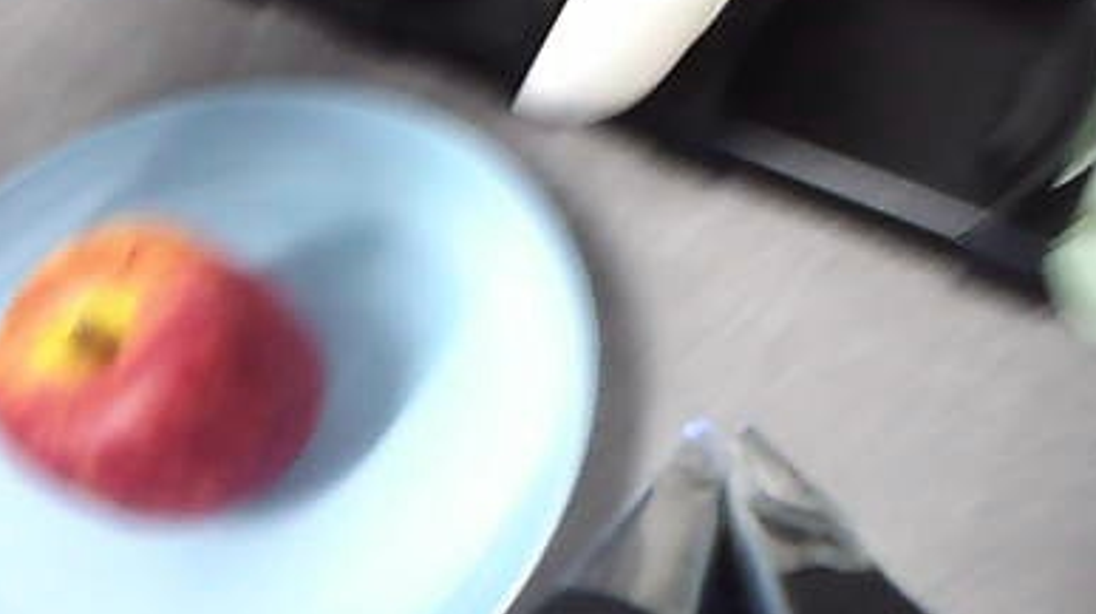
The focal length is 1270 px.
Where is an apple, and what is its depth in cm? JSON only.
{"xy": [151, 372], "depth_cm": 28.6}
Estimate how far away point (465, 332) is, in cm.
35.7
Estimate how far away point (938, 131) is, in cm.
39.0
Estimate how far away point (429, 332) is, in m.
0.359
